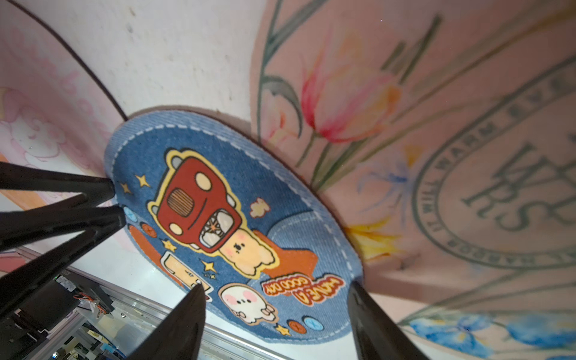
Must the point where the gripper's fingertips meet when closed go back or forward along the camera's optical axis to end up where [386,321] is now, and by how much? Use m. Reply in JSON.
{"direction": "back", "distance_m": 0.025}

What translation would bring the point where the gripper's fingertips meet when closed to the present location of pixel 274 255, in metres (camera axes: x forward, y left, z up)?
(0.021, 0.004, 0.011)

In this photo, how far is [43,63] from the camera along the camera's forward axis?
0.110 m

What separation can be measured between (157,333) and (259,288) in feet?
0.271

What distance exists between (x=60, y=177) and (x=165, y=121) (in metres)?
0.085

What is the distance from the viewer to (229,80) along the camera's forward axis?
2.93 inches

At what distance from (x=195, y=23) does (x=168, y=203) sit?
0.323 feet

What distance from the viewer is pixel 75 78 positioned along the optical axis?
0.106 meters

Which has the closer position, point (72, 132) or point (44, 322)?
point (72, 132)

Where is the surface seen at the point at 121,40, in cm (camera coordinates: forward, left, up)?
(8.5, 6.7, 5.5)

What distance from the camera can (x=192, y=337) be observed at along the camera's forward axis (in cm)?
8.1

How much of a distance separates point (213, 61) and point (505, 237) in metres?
0.113

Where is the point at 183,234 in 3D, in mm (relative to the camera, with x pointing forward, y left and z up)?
(143, 68, -36)

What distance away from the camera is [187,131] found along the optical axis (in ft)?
0.306

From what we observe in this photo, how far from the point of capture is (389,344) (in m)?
0.062

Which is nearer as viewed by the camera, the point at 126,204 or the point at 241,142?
the point at 241,142

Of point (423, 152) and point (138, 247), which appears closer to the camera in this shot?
point (423, 152)

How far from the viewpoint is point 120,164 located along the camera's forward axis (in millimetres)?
129

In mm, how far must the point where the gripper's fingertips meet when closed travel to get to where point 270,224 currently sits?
31

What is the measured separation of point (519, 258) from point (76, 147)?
23.9cm

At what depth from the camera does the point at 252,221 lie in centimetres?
10.8

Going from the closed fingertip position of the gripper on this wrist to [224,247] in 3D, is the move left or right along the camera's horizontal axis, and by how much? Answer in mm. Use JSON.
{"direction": "left", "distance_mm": 37}

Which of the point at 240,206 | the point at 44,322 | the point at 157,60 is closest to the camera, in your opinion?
the point at 157,60

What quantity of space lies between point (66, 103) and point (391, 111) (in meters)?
0.173

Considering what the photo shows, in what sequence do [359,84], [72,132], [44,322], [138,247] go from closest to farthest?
[359,84] → [72,132] → [138,247] → [44,322]

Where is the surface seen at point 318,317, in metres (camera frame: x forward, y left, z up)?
(0.130, -0.024, -0.082)

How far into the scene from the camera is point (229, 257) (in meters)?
0.136
